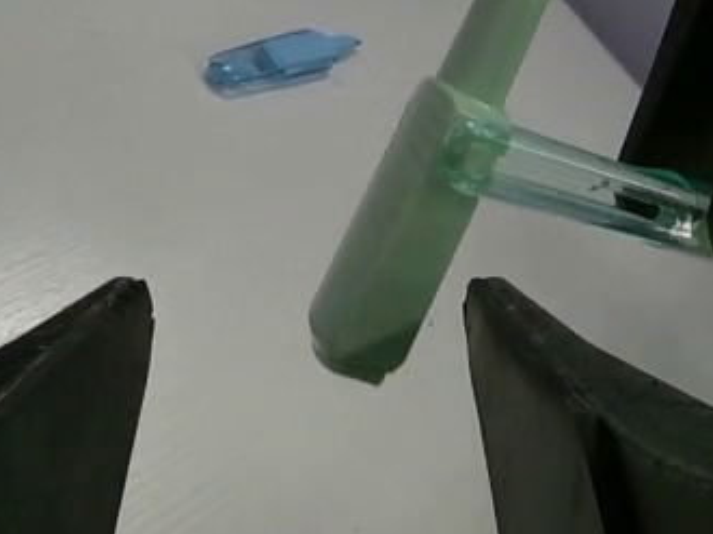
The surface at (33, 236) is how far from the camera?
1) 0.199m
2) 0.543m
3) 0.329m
3
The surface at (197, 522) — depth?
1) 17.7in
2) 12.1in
2
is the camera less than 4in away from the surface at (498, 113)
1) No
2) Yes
1
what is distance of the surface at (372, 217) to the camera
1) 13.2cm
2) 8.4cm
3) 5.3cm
1
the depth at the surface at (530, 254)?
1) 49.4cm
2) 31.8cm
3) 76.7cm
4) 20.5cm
1
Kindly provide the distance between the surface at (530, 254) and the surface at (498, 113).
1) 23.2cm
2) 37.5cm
2
